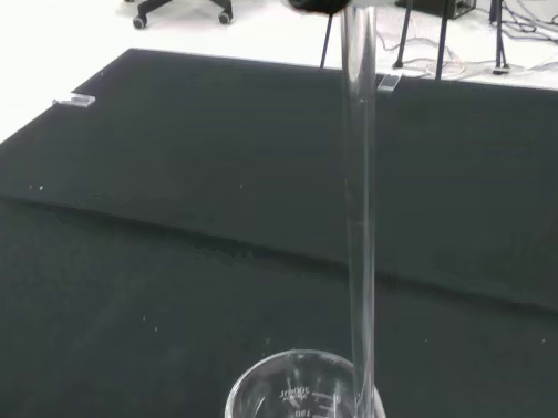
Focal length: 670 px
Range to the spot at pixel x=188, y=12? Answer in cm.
301.6

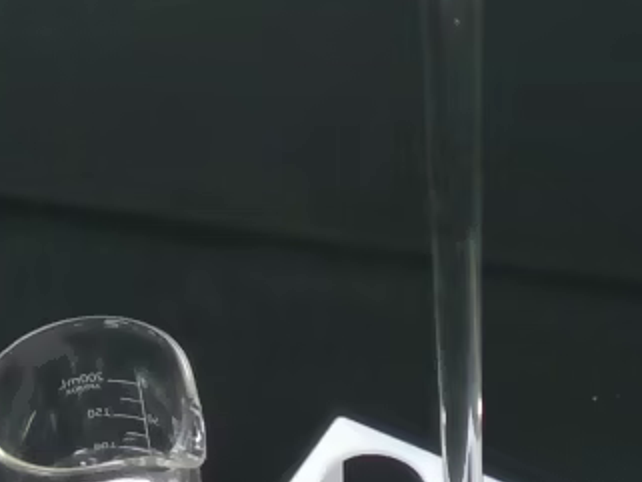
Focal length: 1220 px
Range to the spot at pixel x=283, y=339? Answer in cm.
52.8

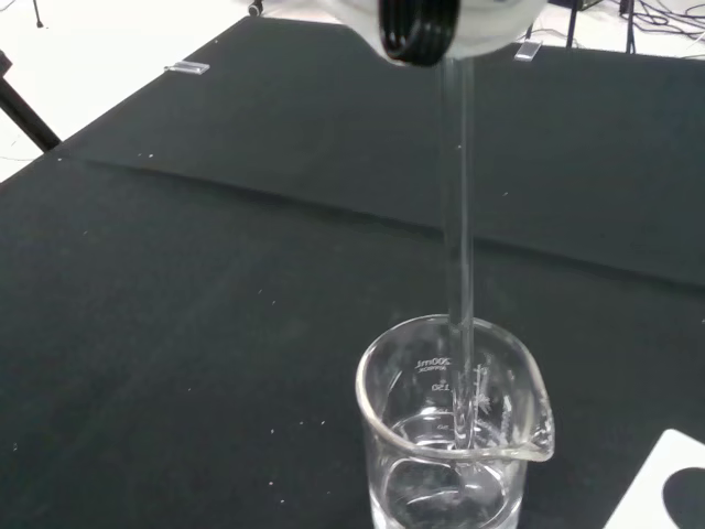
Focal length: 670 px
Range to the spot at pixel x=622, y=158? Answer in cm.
52.8

